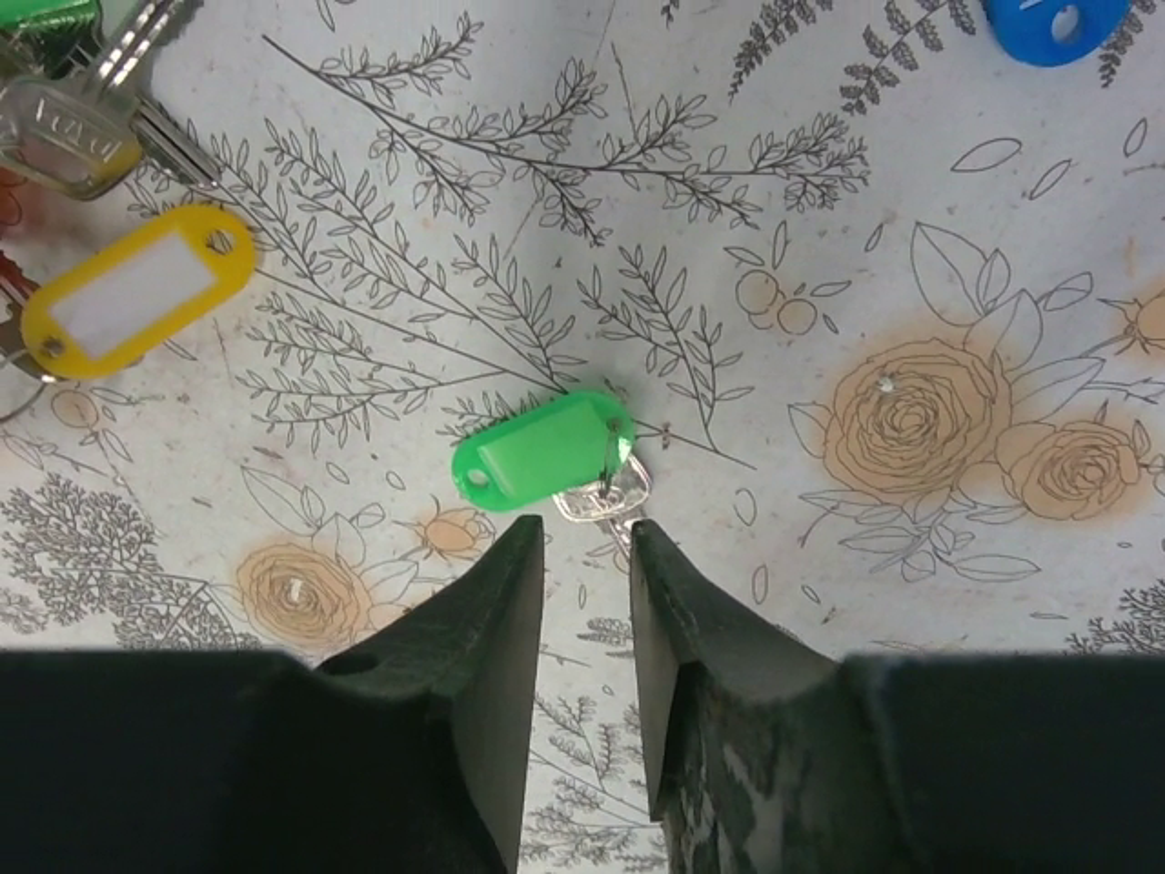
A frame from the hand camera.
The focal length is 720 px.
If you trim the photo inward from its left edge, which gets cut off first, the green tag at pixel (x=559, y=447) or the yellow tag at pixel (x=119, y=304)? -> the yellow tag
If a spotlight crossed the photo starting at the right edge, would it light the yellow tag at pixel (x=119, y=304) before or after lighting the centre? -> after
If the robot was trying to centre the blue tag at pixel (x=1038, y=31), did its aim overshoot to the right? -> no
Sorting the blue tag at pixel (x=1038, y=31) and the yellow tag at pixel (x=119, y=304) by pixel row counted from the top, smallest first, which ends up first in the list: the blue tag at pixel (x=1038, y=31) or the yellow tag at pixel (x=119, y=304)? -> the blue tag
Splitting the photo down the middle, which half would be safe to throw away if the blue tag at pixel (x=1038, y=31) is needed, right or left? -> left
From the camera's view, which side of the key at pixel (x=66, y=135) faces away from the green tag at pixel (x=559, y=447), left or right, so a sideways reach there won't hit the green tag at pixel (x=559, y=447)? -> left
